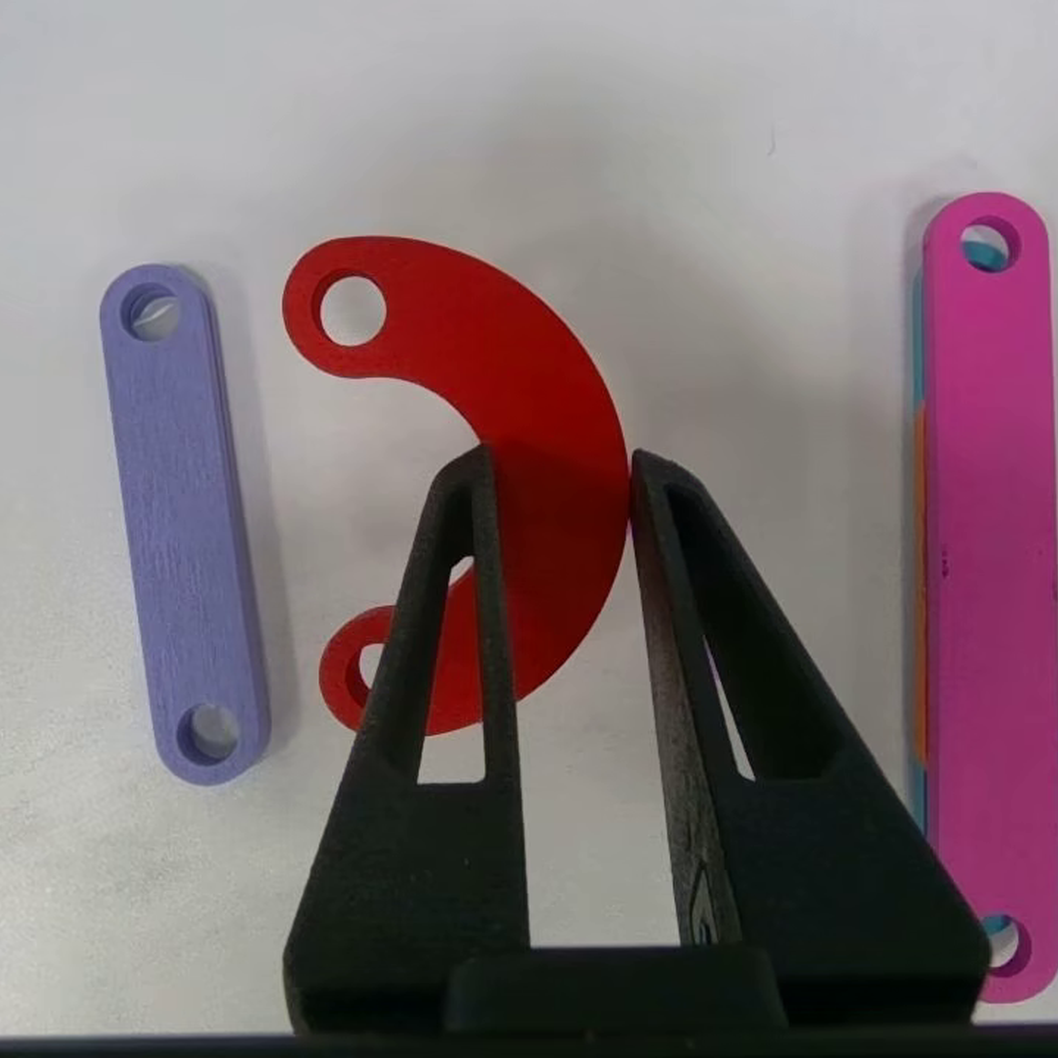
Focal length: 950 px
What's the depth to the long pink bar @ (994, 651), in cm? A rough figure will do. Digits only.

15

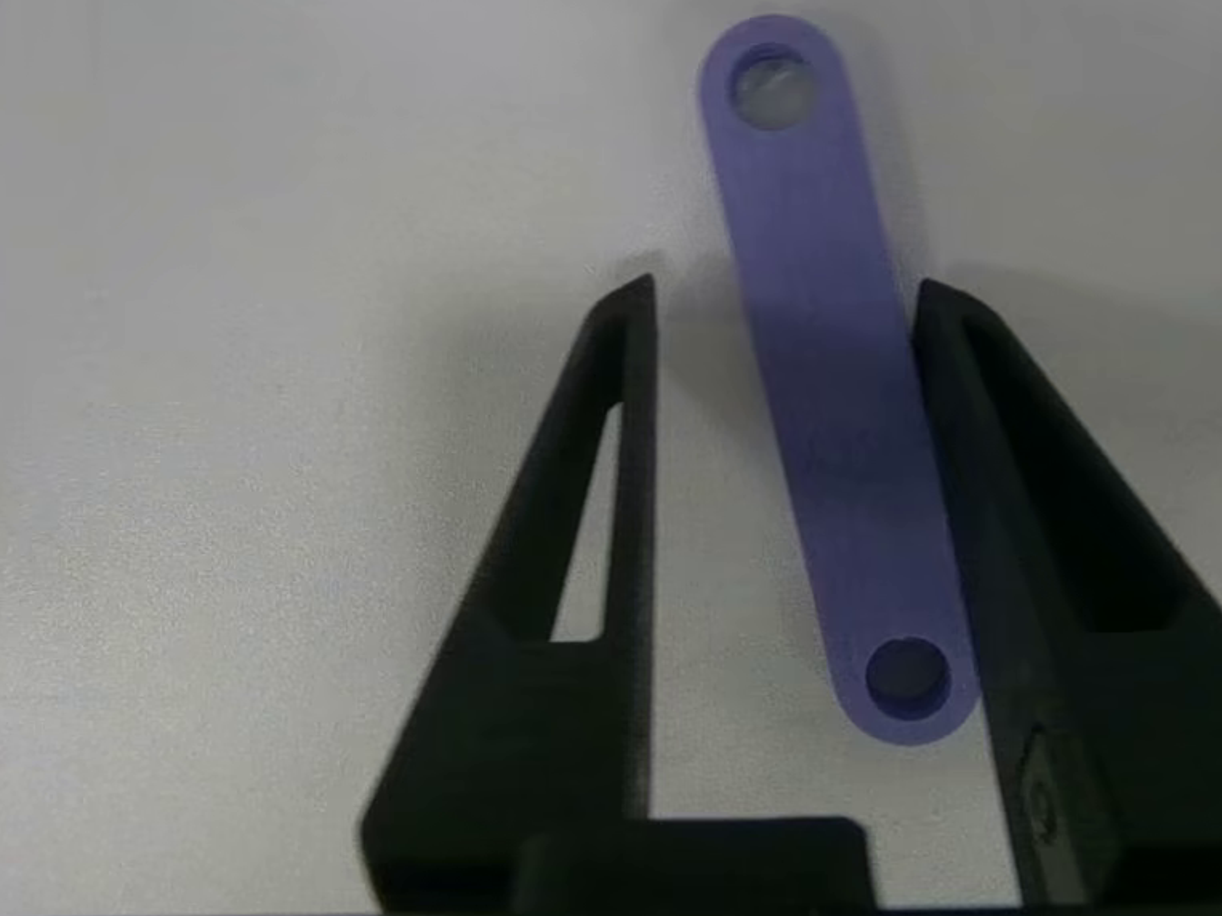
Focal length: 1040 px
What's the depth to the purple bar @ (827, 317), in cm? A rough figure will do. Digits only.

12

